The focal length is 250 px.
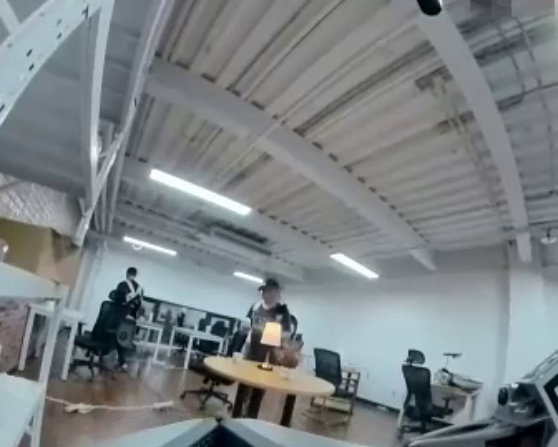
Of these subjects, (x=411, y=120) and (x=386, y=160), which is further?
(x=386, y=160)

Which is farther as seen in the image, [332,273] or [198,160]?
[332,273]

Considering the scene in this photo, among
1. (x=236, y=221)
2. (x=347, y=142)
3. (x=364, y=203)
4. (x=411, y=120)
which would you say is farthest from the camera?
(x=236, y=221)

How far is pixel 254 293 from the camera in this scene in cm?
518.2

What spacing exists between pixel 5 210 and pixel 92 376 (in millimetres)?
2120

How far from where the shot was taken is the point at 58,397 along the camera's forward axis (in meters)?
1.229

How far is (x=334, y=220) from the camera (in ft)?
12.655

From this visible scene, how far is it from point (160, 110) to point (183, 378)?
3659 millimetres

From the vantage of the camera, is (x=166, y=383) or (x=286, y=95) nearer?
(x=286, y=95)

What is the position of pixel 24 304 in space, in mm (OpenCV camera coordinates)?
(-2326, 627, 1495)

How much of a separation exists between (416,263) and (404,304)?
0.765m

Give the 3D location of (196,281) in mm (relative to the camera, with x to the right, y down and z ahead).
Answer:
(-1642, 1142, 4771)

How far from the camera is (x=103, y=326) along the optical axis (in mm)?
2382

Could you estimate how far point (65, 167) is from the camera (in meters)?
0.661

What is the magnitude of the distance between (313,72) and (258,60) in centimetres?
41.8

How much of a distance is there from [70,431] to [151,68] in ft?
9.013

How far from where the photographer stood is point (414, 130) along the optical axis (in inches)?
87.79

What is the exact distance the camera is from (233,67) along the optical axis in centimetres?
194.4

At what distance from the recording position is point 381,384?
12.112 ft

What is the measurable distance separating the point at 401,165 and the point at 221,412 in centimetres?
321.3

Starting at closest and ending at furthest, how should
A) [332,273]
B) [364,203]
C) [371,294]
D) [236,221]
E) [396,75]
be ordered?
[396,75]
[364,203]
[236,221]
[371,294]
[332,273]

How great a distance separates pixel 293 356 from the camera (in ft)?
4.942

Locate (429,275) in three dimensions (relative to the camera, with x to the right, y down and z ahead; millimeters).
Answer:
(2608, 767, 4127)
